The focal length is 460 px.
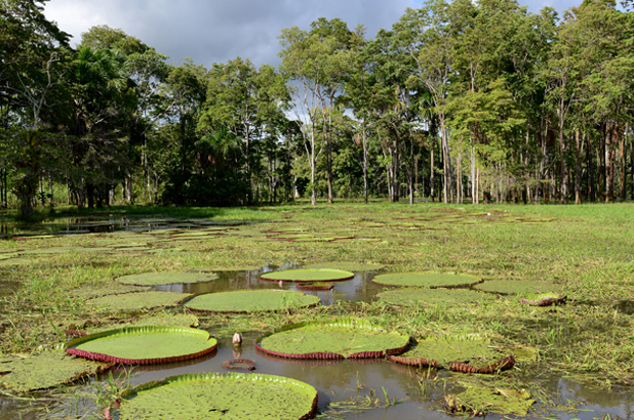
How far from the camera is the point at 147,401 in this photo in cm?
227

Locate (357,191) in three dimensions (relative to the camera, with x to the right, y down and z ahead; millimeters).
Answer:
(4176, -2012, 48141)

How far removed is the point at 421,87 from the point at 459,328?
1435 inches

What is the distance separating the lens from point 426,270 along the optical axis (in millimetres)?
6394

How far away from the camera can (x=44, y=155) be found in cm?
1738

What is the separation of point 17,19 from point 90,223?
7.63m

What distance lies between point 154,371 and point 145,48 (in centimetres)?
4046

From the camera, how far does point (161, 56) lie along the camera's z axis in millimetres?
32819

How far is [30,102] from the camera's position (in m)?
22.6

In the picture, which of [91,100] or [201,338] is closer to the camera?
[201,338]

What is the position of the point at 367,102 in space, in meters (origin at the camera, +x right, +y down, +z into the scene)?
(3.58, -7.65, 32.69)

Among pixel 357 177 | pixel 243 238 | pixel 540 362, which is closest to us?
pixel 540 362

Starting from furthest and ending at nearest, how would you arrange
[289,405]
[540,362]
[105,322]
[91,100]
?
[91,100] > [105,322] > [540,362] > [289,405]

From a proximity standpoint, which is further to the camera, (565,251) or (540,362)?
(565,251)

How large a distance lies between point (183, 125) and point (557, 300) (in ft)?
106

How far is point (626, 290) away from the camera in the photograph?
5.15 meters

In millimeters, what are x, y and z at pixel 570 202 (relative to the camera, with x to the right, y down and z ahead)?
(17758, -574, 33409)

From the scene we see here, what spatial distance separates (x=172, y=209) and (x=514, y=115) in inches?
841

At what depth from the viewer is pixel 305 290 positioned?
545 cm

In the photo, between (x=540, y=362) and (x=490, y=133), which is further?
(x=490, y=133)

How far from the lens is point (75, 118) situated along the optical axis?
2782 cm

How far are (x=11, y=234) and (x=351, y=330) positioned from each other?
42.6ft

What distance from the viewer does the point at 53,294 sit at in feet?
16.4
